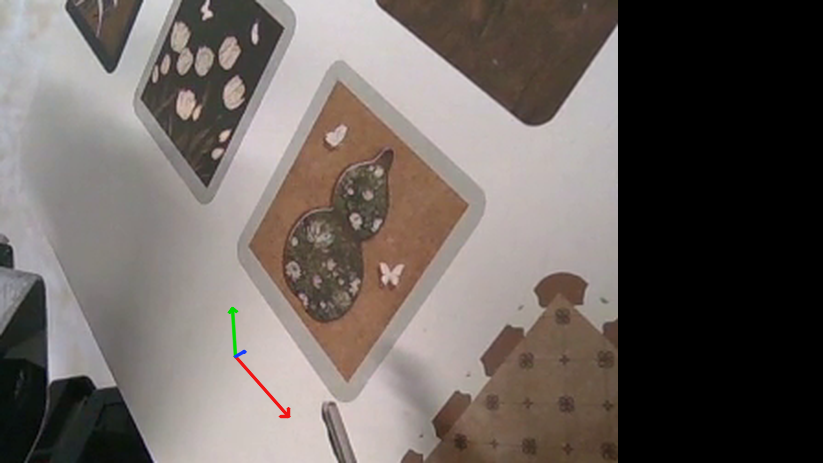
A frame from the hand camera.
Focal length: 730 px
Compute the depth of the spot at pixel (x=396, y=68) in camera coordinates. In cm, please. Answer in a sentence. In camera coordinates, the spot at pixel (x=396, y=68) has a depth of 10.5cm.
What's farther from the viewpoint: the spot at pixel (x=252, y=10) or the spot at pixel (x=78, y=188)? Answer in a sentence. In this photo, of the spot at pixel (x=252, y=10) and the spot at pixel (x=78, y=188), the more distant one is the spot at pixel (x=78, y=188).
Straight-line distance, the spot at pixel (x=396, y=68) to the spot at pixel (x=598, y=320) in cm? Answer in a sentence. A string stretched from the spot at pixel (x=396, y=68) to the spot at pixel (x=598, y=320) would measure 4.7cm.
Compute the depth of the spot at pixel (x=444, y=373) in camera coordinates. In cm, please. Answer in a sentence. In this image, the depth of the spot at pixel (x=444, y=373) is roughly 9.0cm.
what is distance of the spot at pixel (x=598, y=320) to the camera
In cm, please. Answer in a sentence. The range from the camera to the spot at pixel (x=598, y=320) is 7.8cm.
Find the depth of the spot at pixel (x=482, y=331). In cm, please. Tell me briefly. The spot at pixel (x=482, y=331) is at a depth of 8.7cm.
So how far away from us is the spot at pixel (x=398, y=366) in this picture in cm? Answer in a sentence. From the lens, the spot at pixel (x=398, y=366) is about 9.6cm away.
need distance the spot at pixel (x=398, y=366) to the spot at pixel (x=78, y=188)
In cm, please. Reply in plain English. Straight-line distance, the spot at pixel (x=398, y=366) to the spot at pixel (x=78, y=188): 11.1cm.
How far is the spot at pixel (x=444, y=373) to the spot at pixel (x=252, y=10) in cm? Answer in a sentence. The estimated distance from the spot at pixel (x=252, y=10) to the spot at pixel (x=444, y=373) is 7.6cm.
